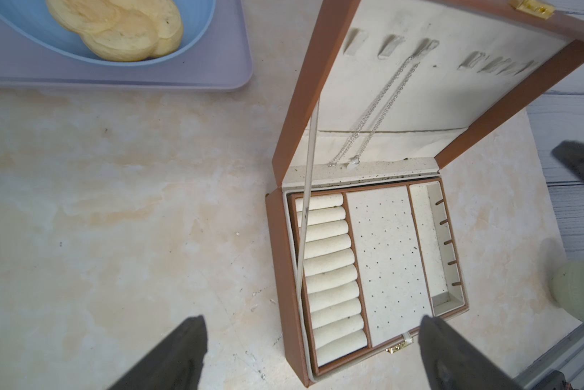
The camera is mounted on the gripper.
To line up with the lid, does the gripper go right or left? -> right
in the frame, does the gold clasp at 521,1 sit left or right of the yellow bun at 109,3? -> right
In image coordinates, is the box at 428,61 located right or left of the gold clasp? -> left
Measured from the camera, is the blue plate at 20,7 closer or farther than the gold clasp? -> farther
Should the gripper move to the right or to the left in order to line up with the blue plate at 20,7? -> left
